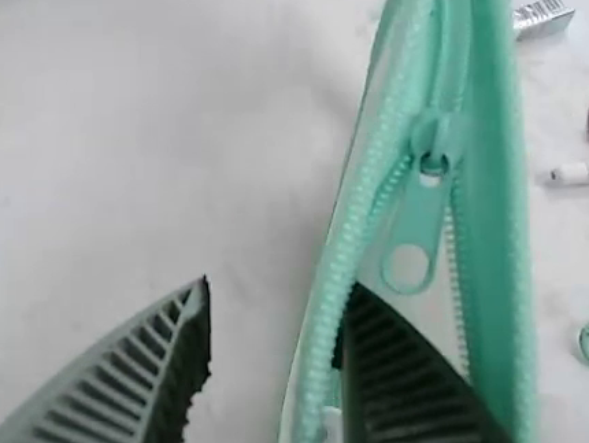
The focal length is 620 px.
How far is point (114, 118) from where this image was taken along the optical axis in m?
0.335

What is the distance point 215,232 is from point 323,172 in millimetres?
64

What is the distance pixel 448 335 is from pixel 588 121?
130 millimetres

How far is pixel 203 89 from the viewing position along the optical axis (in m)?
0.339

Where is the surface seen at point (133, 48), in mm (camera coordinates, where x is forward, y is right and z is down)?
(350, -94, -100)

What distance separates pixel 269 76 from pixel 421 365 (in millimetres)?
258

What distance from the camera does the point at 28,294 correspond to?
1.005ft

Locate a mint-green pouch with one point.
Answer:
(492,195)

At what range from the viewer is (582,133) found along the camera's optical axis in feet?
1.042

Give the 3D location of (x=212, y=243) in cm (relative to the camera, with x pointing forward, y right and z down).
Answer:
(30.9, -4.1, 1.1)

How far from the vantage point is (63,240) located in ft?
1.031

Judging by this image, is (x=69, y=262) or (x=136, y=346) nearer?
(x=136, y=346)

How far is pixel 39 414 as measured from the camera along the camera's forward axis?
0.089m

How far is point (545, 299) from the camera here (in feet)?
0.962

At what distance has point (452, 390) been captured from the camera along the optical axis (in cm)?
10.0

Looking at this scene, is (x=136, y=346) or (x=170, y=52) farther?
(x=170, y=52)

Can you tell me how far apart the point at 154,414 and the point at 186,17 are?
11.94 inches
